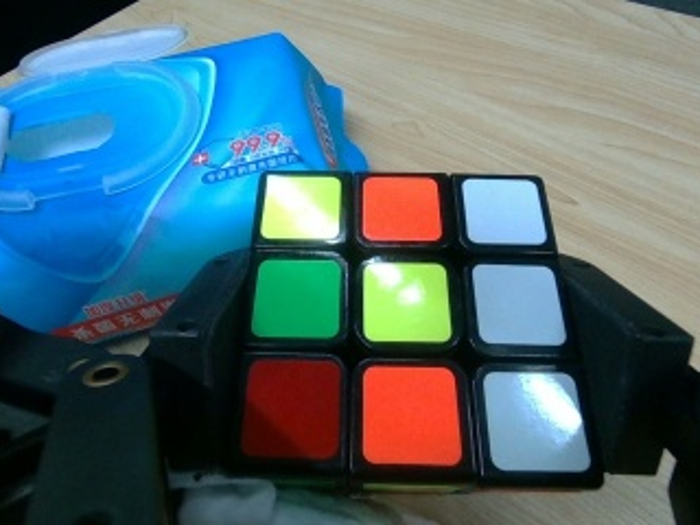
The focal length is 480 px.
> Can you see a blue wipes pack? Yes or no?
yes
